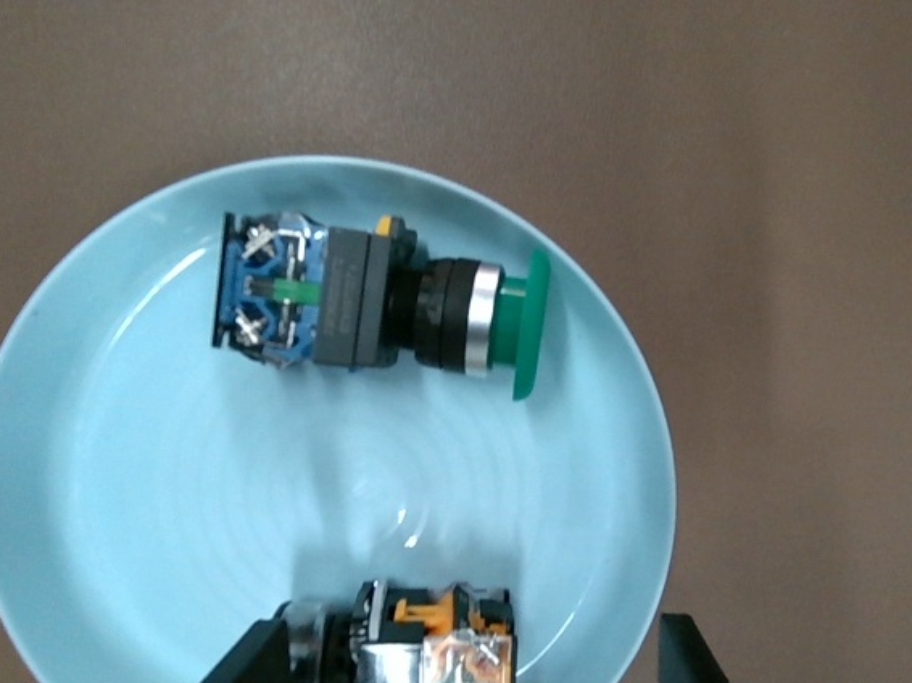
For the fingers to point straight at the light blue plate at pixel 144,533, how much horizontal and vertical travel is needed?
Adjust 9.9 centimeters to the left and 1.9 centimeters up.
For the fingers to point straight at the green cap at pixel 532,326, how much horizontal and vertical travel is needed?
Adjust 1.4 centimeters to the right and 7.9 centimeters up.
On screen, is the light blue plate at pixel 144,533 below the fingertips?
No.
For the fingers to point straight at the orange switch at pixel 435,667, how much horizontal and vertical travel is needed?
Adjust 1.1 centimeters to the left and 1.0 centimeters down.
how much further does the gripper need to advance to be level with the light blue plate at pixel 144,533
About 1.9 centimeters.
